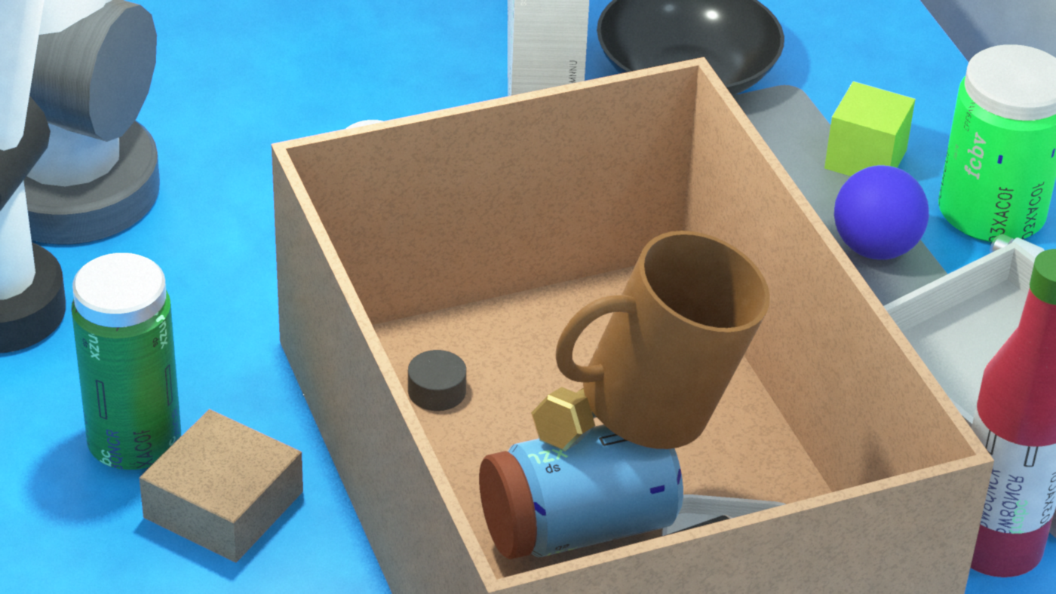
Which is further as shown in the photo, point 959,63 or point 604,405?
point 959,63

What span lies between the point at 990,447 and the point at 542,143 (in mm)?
366

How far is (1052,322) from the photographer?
1.430 metres

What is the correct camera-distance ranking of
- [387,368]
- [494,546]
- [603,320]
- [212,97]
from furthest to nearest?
[212,97] → [603,320] → [494,546] → [387,368]

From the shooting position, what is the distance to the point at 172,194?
1804 mm

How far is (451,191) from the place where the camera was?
1.648 metres

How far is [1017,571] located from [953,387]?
6.54 inches

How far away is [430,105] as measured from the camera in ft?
6.215

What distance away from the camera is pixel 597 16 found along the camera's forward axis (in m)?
1.990

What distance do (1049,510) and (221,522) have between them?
1.663ft

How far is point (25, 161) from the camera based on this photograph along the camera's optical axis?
5.251ft

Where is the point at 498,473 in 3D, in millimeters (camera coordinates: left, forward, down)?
(18, 1489, 105)

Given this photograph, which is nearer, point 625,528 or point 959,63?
point 625,528

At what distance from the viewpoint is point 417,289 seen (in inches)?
66.71

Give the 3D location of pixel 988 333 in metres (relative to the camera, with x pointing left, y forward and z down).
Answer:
(-0.317, 1.715, 0.025)

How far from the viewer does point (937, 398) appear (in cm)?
142.2

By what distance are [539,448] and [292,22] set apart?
0.594 meters
